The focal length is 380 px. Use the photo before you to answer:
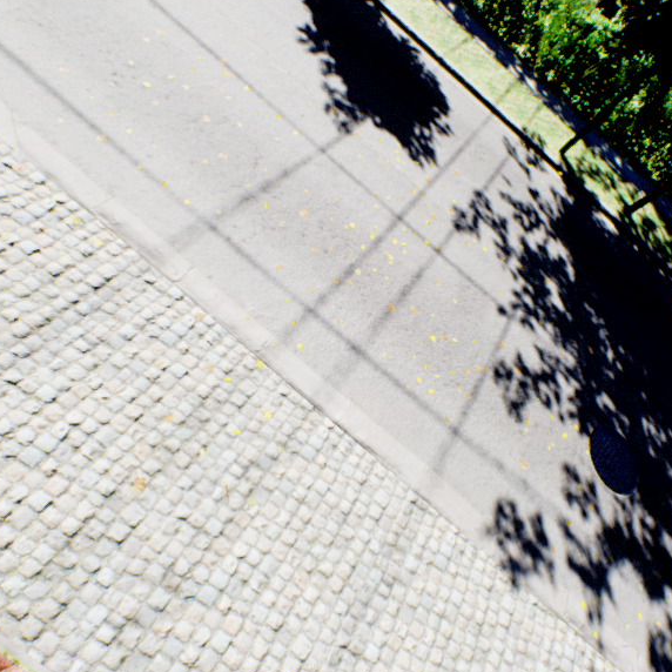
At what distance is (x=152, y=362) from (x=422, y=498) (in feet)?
12.1

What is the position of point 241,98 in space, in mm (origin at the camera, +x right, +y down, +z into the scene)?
(-1585, -4004, 6417)

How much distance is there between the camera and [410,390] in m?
5.39

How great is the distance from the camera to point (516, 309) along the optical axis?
6.94 meters

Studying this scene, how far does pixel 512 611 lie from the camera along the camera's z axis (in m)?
4.65

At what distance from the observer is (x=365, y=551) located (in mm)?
4263

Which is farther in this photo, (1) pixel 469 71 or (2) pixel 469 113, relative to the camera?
(1) pixel 469 71

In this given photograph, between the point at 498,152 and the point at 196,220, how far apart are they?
7386mm

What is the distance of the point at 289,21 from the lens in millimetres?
7786

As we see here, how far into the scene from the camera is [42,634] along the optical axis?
10.3 ft

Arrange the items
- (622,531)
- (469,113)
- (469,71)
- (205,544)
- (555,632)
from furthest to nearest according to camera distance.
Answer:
(469,71) > (469,113) > (622,531) > (555,632) > (205,544)

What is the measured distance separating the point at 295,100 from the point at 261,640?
7.95 metres

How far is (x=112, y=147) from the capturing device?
5156 mm

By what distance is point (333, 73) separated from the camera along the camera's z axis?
7.65 meters

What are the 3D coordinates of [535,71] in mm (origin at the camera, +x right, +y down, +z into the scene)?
(5841, -7743, 11006)

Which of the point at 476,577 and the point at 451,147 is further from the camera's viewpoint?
the point at 451,147

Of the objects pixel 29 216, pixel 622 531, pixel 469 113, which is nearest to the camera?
pixel 29 216

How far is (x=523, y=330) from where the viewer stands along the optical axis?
6777 millimetres

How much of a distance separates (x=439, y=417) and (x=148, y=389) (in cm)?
382

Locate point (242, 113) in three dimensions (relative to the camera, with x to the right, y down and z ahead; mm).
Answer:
(-1534, -3673, 6287)

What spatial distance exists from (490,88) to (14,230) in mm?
10707

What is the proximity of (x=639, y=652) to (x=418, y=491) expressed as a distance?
13.0 ft

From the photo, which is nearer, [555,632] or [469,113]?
[555,632]
